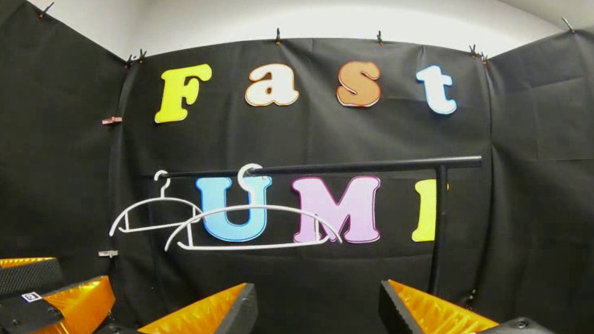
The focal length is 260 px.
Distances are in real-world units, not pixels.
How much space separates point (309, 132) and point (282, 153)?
15.5cm

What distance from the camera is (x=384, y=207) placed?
0.99 meters

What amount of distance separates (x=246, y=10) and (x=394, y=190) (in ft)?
4.53

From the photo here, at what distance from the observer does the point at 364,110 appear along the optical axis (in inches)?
43.59

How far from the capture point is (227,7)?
4.054 feet

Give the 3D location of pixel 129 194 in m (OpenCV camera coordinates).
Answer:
(-0.794, 0.142, 1.022)

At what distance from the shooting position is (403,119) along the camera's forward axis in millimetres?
1086

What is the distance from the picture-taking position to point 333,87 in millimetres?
1128

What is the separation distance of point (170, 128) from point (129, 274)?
80.6 cm

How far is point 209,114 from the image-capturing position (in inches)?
42.80

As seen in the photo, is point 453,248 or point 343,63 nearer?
point 453,248

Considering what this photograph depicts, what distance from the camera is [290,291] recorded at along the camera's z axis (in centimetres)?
94.2

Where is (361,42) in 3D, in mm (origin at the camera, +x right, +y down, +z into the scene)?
(326, -739, 1170)

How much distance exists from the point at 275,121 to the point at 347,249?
67.8cm

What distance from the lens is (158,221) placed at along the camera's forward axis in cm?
100.2

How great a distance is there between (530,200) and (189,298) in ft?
5.33

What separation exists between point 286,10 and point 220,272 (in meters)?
1.59

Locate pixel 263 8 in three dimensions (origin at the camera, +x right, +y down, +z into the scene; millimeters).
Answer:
(-218, -1067, 1249)

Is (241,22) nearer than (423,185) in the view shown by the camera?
No

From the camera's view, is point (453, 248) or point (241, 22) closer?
point (453, 248)

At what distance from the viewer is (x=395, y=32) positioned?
1203 mm
